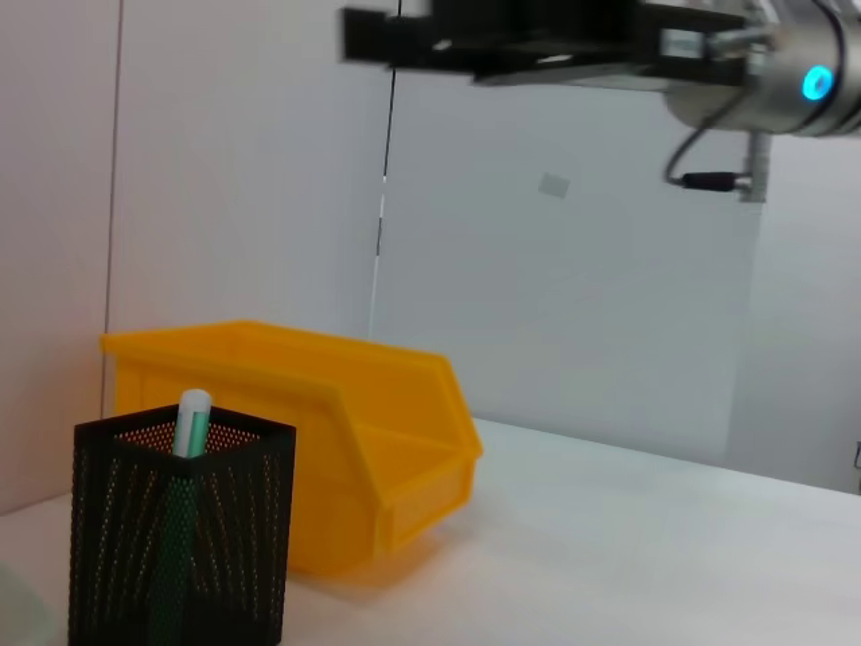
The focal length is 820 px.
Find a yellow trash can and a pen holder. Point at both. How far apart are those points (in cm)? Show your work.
Yellow trash can: pixel (386, 440), depth ≈ 57.4 cm
Pen holder: pixel (180, 539), depth ≈ 33.9 cm
Gap across the image ≈ 7.5 cm
Depth gap = 57.4 − 33.9 = 23.5 cm
Straight-line distance = √(gap across the image² + depth gap²) = √(7.5² + 23.5²) = 24.7 cm
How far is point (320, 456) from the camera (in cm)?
45.8
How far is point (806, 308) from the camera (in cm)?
143.1
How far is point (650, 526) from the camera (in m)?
0.620
